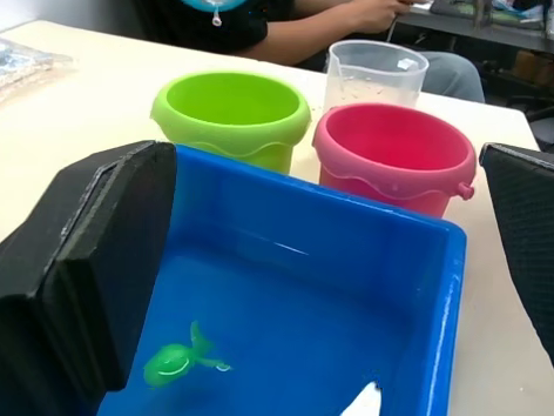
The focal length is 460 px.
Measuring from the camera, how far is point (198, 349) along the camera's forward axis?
0.804ft

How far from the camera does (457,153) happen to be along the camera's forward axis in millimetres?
330

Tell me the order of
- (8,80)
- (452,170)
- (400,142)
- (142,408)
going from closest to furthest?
(142,408) < (452,170) < (400,142) < (8,80)

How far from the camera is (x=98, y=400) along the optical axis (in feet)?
0.234

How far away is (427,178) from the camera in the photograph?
0.280 meters

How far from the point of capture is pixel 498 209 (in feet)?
0.302

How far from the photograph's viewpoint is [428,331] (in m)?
0.205

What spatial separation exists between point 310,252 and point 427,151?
13.9 cm

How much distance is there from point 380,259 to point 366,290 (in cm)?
2.5

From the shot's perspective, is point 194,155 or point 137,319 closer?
point 137,319

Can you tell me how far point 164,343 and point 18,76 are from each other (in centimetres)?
45.1

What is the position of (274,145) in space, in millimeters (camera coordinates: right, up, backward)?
(-2, 44, -319)

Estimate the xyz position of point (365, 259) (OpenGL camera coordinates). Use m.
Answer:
(0.053, -0.031, -0.279)

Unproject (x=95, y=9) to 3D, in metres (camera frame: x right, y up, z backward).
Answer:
(-0.357, 0.388, -0.896)

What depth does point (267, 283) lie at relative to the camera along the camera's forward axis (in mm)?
303

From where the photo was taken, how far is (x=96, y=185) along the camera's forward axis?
7.0cm

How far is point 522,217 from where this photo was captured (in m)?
0.082

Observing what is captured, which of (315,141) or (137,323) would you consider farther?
(315,141)

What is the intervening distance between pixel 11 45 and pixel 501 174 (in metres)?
0.670

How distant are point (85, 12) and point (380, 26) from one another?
1.963ft

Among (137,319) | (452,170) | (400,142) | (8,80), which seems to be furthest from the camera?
(8,80)

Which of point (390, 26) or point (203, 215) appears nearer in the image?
point (203, 215)

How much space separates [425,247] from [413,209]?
3.6 centimetres
